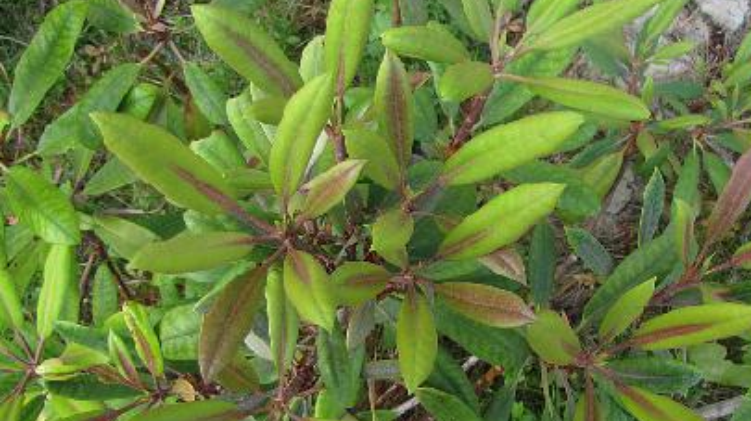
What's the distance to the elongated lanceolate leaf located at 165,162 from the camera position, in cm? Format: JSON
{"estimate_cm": 91.9}

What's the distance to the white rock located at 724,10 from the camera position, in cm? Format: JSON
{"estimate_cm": 207.7}

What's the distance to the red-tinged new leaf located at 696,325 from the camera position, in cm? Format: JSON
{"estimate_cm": 108.4}

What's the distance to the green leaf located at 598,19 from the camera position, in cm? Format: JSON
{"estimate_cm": 102.1}

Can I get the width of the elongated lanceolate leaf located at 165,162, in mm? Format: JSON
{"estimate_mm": 37}

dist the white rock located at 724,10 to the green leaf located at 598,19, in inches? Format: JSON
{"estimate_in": 44.3}

